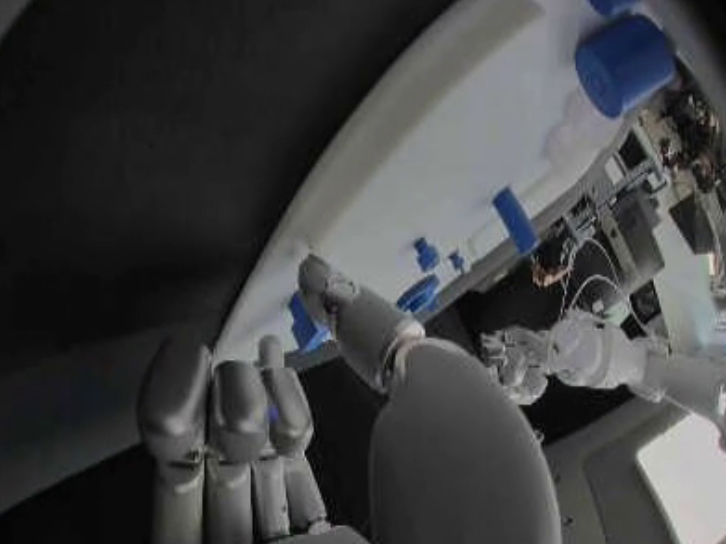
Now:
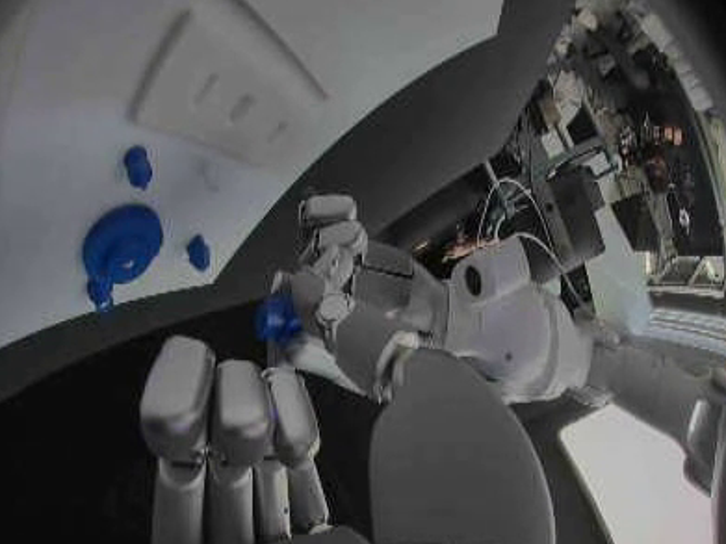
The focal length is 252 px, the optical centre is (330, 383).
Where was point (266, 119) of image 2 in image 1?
[494, 239]
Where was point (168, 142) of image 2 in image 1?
[464, 248]
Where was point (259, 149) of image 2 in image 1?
[483, 250]
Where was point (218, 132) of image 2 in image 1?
[481, 247]
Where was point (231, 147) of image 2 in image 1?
[478, 252]
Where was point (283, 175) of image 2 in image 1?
[477, 258]
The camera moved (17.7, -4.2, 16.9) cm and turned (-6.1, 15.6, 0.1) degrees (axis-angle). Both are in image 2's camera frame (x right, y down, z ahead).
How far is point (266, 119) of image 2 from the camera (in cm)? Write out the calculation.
Match in image 1: (494, 239)
Lens distortion: too large to triangulate
Depth ≈ 12.7 cm
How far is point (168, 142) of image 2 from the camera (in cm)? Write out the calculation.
Match in image 1: (464, 248)
Lens distortion: too large to triangulate
Depth ≈ 10.1 cm
